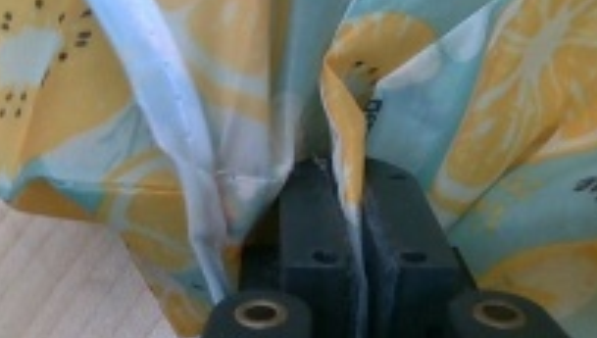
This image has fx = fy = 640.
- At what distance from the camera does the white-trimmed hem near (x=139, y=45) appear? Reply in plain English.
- About 0.089 meters.
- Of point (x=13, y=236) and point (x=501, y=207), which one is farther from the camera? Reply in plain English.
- Point (x=13, y=236) is the farther one.
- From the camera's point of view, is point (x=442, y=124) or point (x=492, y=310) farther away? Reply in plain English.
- My answer is point (x=442, y=124).
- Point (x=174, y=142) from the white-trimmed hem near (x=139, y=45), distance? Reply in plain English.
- The distance is about 0.014 meters.
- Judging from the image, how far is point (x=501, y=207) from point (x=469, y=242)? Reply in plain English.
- About 0.008 meters apart.
